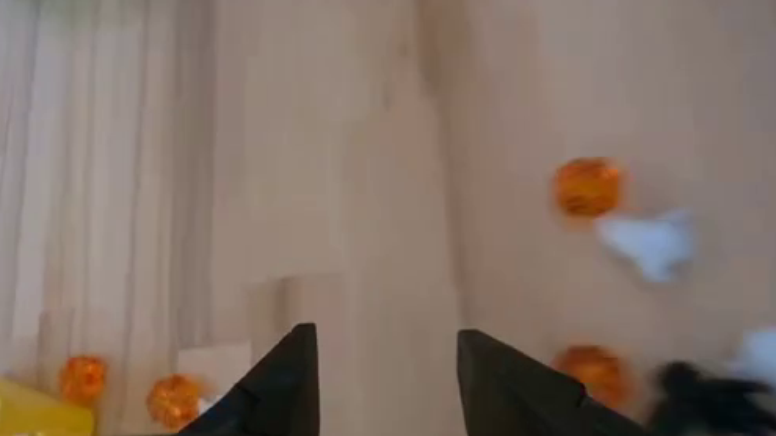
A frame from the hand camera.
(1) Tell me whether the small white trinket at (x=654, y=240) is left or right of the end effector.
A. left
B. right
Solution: B.
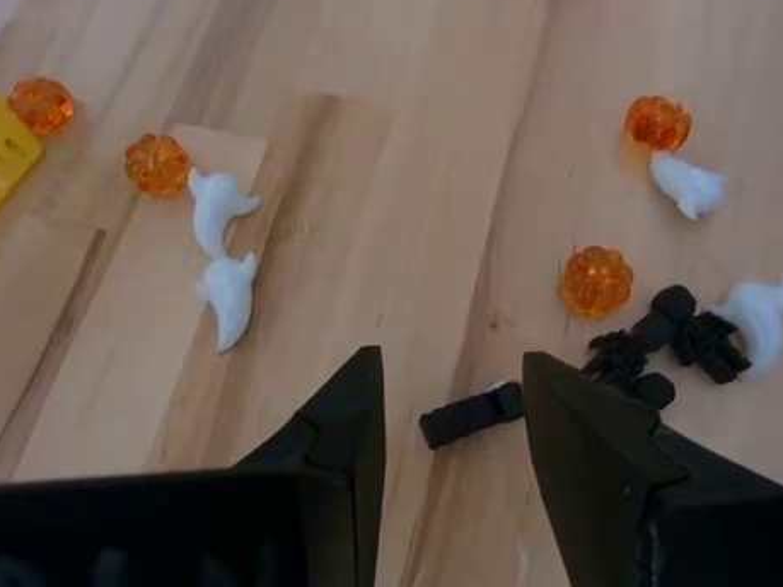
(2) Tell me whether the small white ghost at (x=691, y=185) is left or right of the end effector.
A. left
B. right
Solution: B.
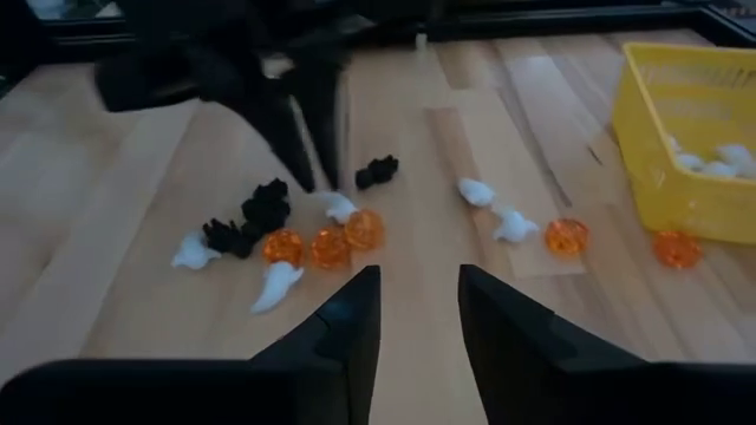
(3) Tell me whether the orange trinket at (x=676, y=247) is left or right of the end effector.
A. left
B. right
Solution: B.
